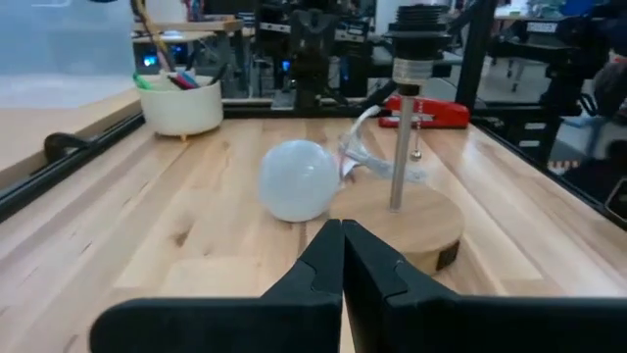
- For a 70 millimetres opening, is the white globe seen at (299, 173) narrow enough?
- no
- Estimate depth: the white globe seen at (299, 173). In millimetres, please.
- about 344 millimetres
